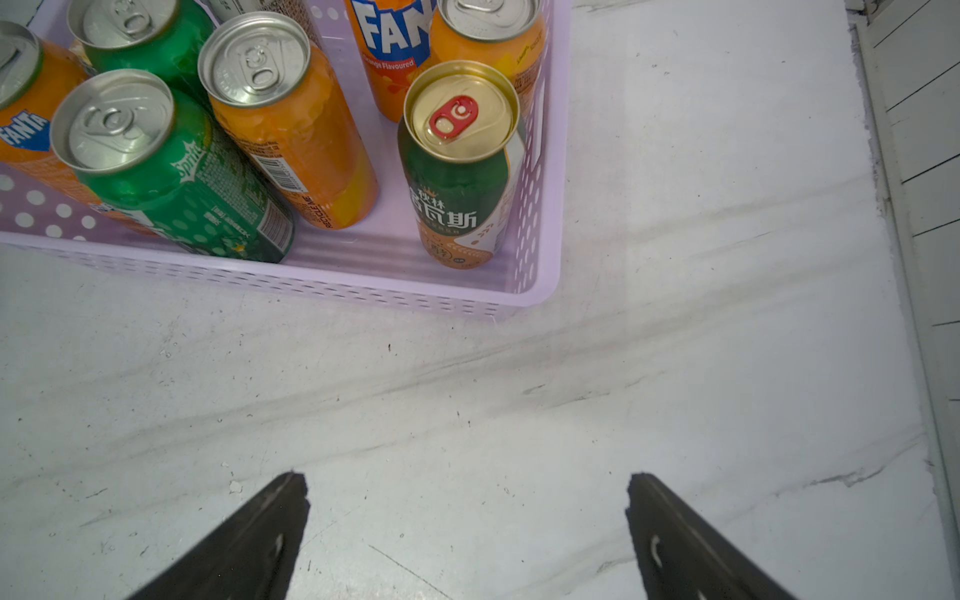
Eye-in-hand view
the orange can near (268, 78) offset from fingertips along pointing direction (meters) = 0.127
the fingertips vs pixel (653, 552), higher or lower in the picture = higher
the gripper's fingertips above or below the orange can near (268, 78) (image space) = below
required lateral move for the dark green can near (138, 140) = left
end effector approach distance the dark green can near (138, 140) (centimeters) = 10.5
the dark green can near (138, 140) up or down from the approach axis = up
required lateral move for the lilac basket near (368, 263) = left
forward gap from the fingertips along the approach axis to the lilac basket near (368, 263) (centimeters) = 18.2
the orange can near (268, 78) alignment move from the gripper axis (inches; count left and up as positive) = 3.9, 4.1
